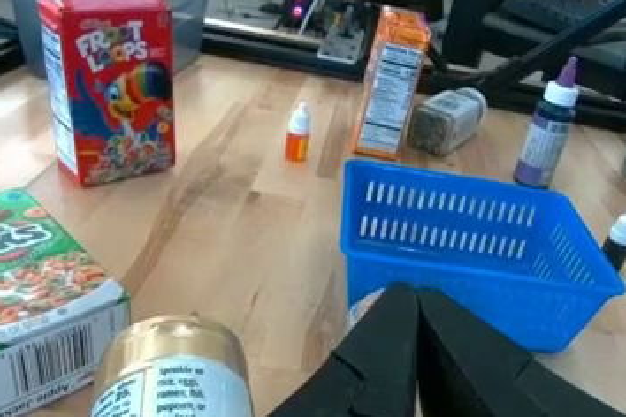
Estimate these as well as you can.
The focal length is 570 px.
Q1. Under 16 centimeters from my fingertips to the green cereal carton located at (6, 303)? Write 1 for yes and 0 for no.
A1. 0

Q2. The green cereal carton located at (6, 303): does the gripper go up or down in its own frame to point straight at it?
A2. down

